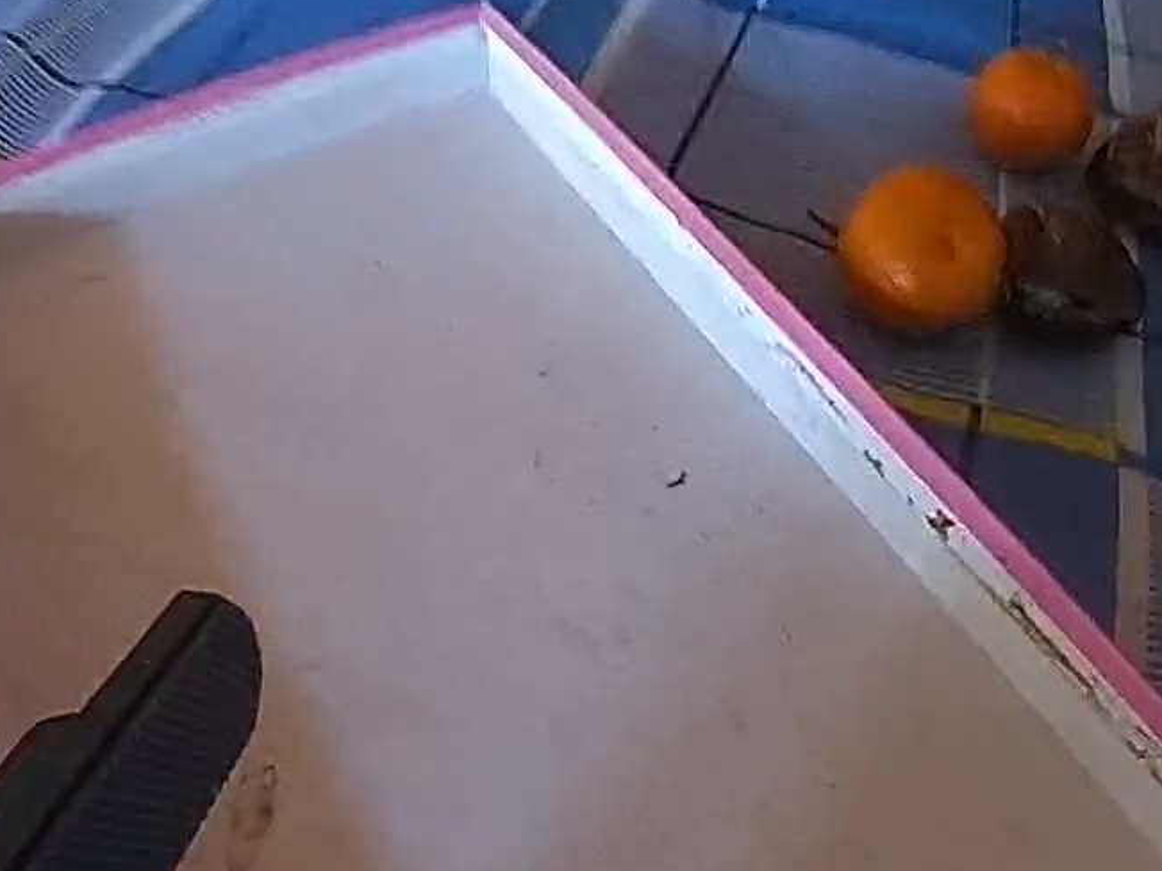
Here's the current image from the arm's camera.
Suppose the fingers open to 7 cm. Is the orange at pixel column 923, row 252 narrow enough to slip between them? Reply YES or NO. YES
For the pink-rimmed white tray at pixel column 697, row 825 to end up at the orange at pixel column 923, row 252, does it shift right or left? right
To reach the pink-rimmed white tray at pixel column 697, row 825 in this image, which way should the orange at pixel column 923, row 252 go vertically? down
